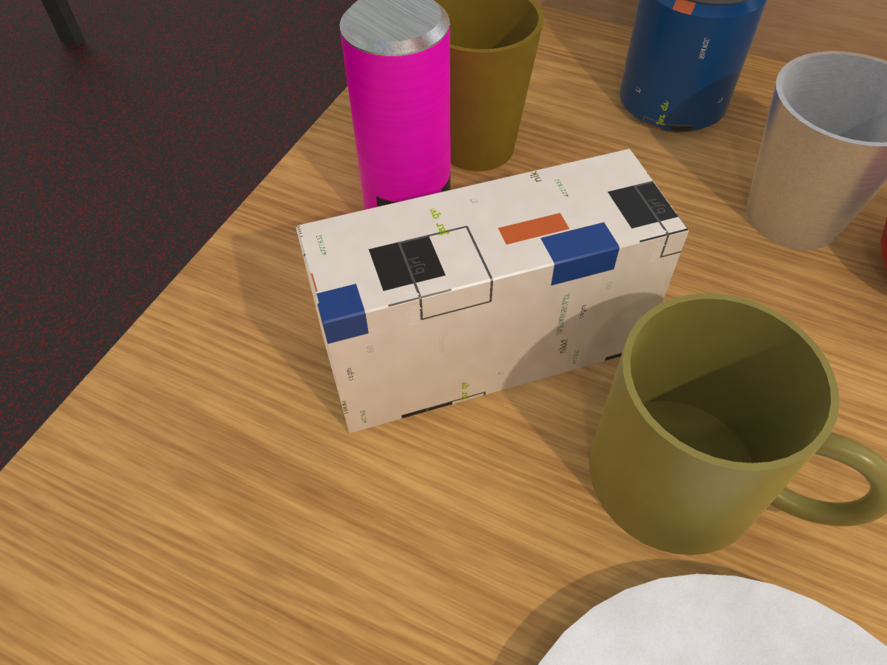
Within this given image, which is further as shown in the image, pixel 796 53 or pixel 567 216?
pixel 796 53

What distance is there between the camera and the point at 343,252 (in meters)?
0.313

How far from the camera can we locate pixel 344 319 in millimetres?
293

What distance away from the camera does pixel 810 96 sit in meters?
0.421

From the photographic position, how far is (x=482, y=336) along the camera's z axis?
33.4 centimetres

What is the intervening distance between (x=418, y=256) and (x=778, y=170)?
0.731 ft

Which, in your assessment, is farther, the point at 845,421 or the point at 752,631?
the point at 845,421

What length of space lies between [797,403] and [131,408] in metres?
0.317

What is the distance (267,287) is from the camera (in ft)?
1.388

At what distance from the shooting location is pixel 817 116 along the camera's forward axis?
43.0 centimetres

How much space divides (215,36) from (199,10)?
15.8 centimetres

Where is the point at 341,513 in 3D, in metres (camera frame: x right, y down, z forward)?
(-0.048, 0.085, 0.341)

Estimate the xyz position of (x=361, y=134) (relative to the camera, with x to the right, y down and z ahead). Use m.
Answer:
(-0.043, -0.105, 0.383)

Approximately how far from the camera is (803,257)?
432mm

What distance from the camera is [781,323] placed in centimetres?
29.7

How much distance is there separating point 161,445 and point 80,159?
1.711 metres

